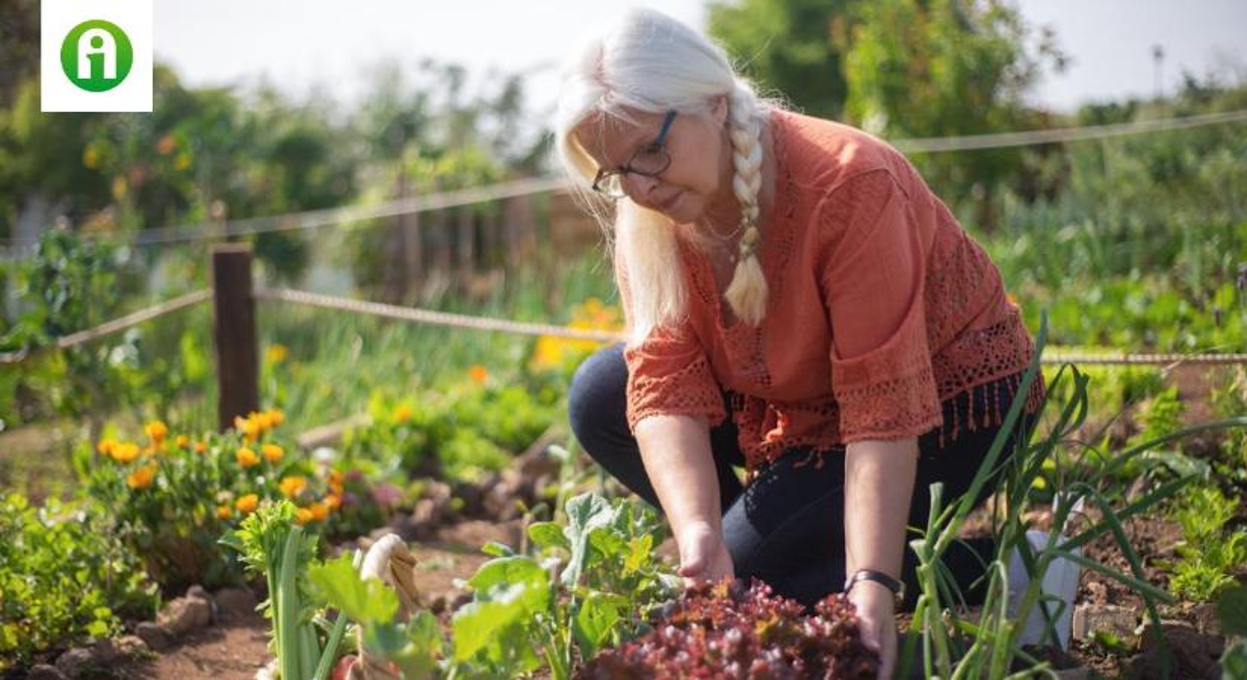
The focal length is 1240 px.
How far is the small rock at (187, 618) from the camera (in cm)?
263.1
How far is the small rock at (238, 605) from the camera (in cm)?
276.0
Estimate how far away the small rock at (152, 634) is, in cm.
251.6
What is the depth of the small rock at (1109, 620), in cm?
203.3
